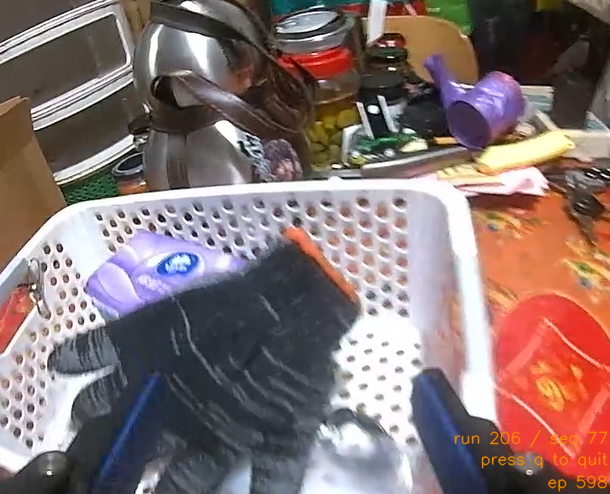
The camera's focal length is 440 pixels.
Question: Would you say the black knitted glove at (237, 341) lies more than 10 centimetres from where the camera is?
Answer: yes

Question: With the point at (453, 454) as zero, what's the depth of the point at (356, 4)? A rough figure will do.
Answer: 74 centimetres

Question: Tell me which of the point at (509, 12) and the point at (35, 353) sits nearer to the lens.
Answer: the point at (35, 353)

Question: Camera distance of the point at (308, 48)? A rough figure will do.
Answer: 44 centimetres

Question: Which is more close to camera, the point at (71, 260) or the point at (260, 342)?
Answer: the point at (260, 342)

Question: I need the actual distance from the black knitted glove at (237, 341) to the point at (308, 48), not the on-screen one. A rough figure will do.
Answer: 36 centimetres

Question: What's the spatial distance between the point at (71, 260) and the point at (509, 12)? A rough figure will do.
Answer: 97 centimetres

